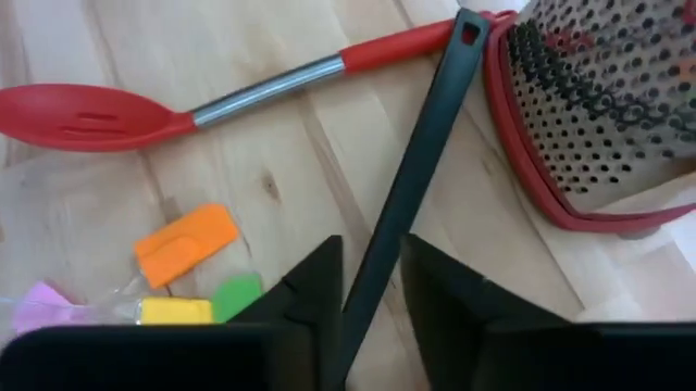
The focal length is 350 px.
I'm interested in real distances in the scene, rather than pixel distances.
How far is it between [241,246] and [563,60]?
0.208 meters

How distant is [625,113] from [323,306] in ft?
0.525

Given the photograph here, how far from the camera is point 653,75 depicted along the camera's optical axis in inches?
5.34

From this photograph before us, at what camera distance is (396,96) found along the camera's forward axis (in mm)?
248

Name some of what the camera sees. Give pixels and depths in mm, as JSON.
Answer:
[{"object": "red slotted spatula", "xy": [92, 113], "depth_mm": 222}, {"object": "box grater", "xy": [593, 103], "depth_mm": 164}]

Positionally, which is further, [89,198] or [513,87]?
[89,198]

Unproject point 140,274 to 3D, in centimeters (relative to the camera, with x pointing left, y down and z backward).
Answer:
(13.1, 5.1, -22.3)

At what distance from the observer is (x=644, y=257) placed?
221 millimetres

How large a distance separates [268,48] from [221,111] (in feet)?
0.207

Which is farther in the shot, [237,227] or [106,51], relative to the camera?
[106,51]

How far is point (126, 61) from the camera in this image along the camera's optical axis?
25.8cm

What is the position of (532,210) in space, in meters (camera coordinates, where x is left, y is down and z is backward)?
(-0.121, 0.010, -0.229)

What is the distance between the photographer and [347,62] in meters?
0.233

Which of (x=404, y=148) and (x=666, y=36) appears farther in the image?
(x=404, y=148)

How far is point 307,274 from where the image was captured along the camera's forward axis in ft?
0.255

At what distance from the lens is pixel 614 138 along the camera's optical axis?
6.25 inches

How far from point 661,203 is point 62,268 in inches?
13.96

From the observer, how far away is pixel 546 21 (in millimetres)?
184
